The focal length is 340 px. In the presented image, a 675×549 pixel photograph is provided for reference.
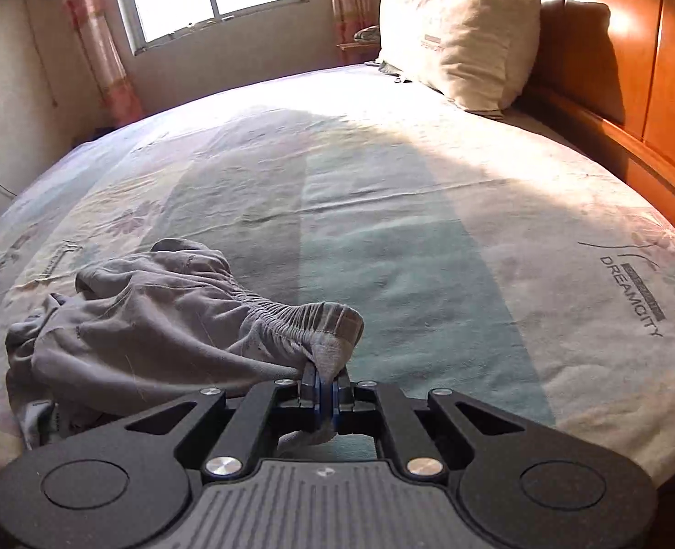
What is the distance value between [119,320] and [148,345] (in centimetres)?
3.0

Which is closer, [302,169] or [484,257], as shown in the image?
[484,257]

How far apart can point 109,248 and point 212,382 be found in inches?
16.33

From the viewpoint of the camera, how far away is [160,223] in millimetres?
462

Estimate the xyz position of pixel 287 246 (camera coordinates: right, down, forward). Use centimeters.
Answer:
(-5.3, -3.0, 36.0)

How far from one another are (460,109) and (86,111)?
114.43 inches

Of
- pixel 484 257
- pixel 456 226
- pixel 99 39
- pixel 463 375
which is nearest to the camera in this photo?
pixel 463 375

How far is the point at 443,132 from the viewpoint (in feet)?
1.787

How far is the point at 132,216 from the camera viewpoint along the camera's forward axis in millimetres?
508

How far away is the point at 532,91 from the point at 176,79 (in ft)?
8.250

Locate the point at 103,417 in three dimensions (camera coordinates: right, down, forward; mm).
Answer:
(-156, 94, 173)

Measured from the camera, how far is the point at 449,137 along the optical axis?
52.6 cm

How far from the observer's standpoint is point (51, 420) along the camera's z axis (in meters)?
0.180

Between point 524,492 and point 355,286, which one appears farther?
point 355,286

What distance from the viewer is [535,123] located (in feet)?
1.820

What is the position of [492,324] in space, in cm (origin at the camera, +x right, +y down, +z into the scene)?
(12.0, 3.7, 24.2)

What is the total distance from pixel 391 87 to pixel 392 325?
0.841 metres

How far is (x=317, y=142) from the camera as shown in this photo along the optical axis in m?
0.575

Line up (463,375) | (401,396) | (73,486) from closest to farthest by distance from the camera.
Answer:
1. (73,486)
2. (401,396)
3. (463,375)

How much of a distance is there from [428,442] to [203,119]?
43.92 inches

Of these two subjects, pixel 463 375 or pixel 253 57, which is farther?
pixel 253 57

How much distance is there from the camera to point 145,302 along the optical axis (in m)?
0.184

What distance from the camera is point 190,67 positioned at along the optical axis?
2065 millimetres
